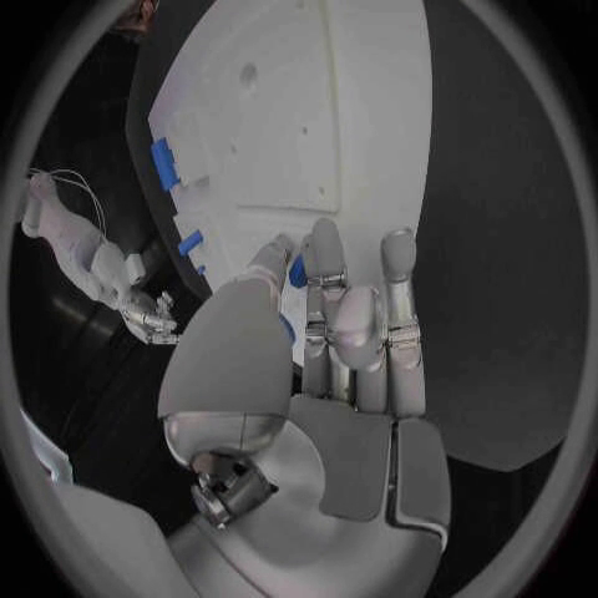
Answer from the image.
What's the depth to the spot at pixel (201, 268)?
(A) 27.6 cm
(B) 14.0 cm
A
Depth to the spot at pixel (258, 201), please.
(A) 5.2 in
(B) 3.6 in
A
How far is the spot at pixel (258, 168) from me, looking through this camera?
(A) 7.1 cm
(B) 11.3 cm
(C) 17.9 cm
B
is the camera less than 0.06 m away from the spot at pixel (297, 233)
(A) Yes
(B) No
B
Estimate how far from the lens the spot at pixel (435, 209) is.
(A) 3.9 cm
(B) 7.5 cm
B
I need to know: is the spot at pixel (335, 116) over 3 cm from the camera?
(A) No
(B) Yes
B
